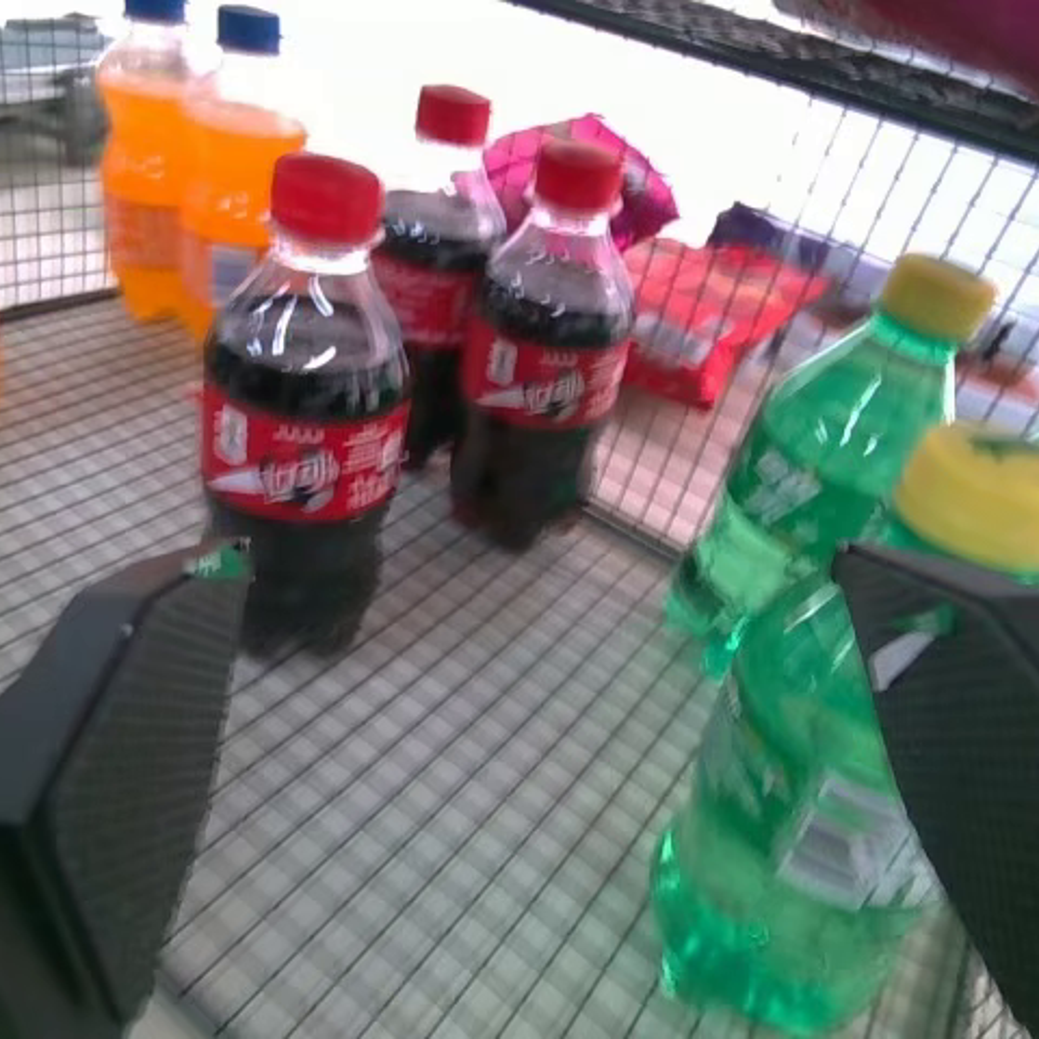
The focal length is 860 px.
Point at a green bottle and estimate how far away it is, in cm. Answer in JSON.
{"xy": [830, 442], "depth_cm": 26.6}
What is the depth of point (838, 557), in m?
0.102
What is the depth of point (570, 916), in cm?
24.2
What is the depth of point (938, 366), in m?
0.257
